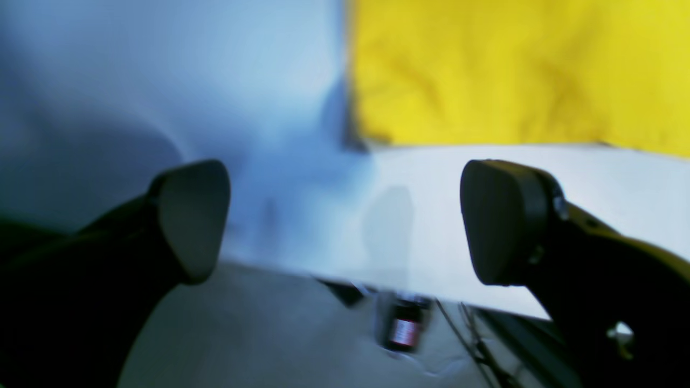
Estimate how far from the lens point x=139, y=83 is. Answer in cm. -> Maybe 15.1 cm.
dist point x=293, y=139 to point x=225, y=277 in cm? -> My estimate is 92.4 cm.
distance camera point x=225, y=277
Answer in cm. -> 94.3 cm from the camera.
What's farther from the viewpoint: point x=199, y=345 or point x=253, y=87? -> My answer is point x=199, y=345.
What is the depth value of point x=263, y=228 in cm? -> 15.7 cm, roughly.
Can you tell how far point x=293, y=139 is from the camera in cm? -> 15.0 cm or so.
